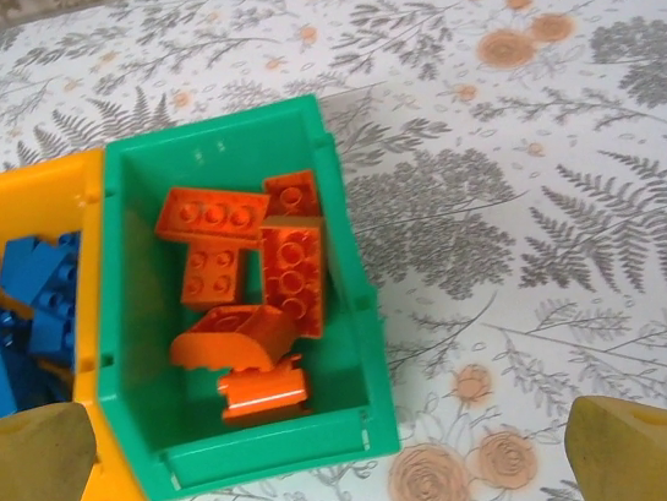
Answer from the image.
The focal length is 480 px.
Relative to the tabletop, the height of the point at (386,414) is 4.8 cm.
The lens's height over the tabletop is 27.0 cm.
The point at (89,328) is 7.8 cm above the tabletop.
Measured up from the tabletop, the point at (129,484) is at 4.2 cm.
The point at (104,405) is 7.8 cm above the tabletop.
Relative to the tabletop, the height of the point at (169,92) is 0.0 cm.
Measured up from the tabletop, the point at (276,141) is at 6.0 cm.
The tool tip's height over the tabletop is 17.1 cm.
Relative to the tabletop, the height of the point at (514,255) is 0.0 cm.
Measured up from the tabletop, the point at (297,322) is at 2.0 cm.
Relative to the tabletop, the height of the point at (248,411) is 3.1 cm.
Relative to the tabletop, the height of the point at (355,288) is 7.8 cm.
